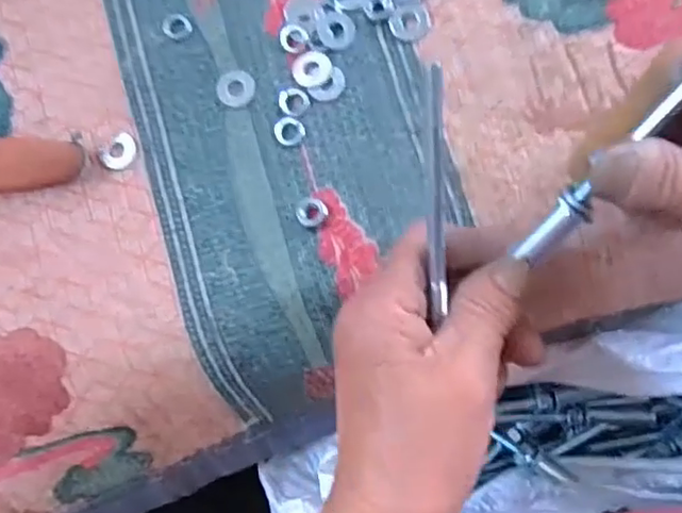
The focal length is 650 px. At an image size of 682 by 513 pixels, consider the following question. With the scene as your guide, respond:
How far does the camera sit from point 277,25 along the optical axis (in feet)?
1.05

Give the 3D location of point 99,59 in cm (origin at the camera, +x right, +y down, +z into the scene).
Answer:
(-12.2, -9.9, 32.4)

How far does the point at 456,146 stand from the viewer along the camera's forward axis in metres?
0.30

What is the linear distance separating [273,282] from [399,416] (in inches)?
4.10

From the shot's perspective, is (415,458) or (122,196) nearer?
(415,458)

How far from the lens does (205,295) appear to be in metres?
0.30

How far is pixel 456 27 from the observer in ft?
1.02

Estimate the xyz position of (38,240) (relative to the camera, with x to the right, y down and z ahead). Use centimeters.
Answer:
(-14.9, -0.8, 31.6)

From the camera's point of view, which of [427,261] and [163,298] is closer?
[427,261]

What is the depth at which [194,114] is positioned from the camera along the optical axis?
31.8 centimetres

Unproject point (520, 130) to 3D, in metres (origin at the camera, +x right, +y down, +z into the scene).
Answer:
(0.083, -0.058, 0.299)

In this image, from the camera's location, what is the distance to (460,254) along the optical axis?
0.25m

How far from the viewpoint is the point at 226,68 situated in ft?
1.04

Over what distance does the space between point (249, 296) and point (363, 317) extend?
0.09 m

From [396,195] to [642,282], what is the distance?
12.1 centimetres

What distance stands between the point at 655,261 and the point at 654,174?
0.10 meters

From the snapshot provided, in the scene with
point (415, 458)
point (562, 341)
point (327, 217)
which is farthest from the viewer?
point (562, 341)

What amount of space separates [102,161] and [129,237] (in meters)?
0.04

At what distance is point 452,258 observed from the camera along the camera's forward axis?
249 mm

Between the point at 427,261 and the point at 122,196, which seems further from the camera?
the point at 122,196

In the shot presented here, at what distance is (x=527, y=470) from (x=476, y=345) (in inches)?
7.55

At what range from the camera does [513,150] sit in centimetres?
29.6

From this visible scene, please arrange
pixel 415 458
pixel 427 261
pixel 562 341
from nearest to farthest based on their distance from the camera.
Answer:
pixel 415 458
pixel 427 261
pixel 562 341
